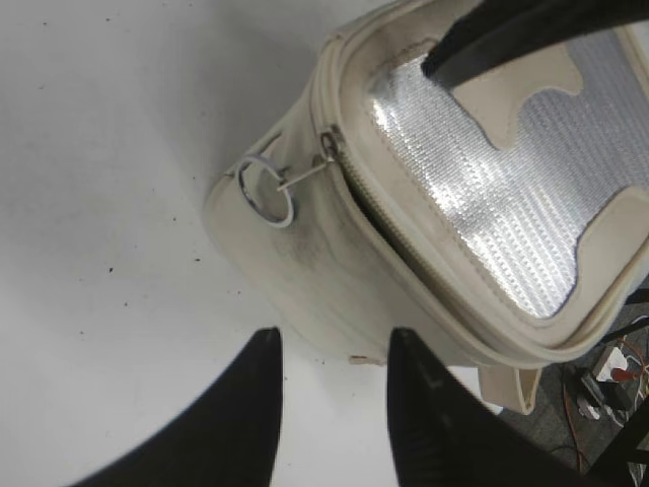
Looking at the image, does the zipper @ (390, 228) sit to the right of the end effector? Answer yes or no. yes
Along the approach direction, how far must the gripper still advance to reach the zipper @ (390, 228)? 49 mm
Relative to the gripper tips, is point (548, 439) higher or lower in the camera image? lower
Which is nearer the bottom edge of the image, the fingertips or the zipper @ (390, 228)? the fingertips
